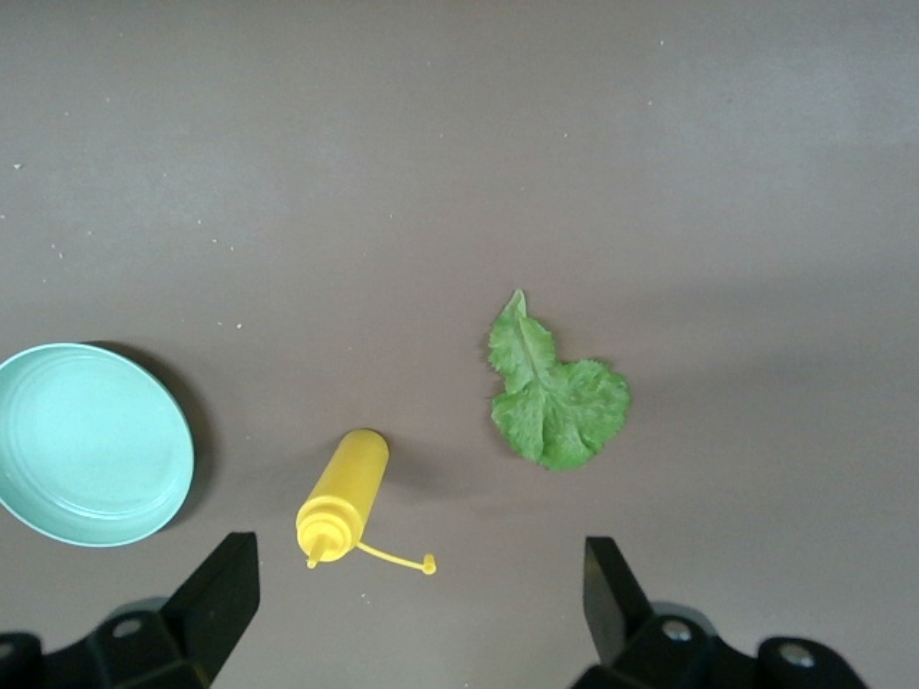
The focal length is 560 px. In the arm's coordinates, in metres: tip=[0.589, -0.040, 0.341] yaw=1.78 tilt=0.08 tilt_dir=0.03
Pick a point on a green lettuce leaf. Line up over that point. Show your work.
Green lettuce leaf: at (556, 412)
Spot straight below the gripper: (452, 337)
Offset right in the picture ≈ 0.093 m
Offset up in the picture ≈ -0.069 m
Picture right, in the arm's axes = (cos(yaw), sin(yaw)) = (cos(1.78), sin(1.78)) = (-0.208, 0.978)
Picture up, in the arm's axes = (-sin(yaw), cos(yaw)) = (-0.978, -0.208)
Move = offset right × picture right + offset up × picture up = 0.093 × (-0.208, 0.978) + (-0.069) × (-0.978, -0.208) = (0.048, 0.105) m
Target = tip + move = (0.589, -0.040) + (0.048, 0.105) = (0.637, 0.065) m
Distance to move = √(0.048² + 0.105²) = 0.115 m
Lined up already (within 0.02 m)? 0.115 ≥ 0.02, so no
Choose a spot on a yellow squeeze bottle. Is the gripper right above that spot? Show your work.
Yellow squeeze bottle: at (333, 516)
Spot straight below the gripper: (452, 337)
Offset right in the picture ≈ -0.080 m
Offset up in the picture ≈ -0.097 m
Picture right, in the arm's axes = (cos(yaw), sin(yaw)) = (cos(1.78), sin(1.78)) = (-0.208, 0.978)
Picture up, in the arm's axes = (-sin(yaw), cos(yaw)) = (-0.978, -0.208)
Move = offset right × picture right + offset up × picture up = -0.080 × (-0.208, 0.978) + (-0.097) × (-0.978, -0.208) = (0.112, -0.058) m
Target = tip + move = (0.589, -0.040) + (0.112, -0.058) = (0.701, -0.098) m
Distance to move = √(0.112² + (-0.058)²) = 0.126 m
Lined up (within 0.02 m)? 0.126 ≥ 0.02, so no
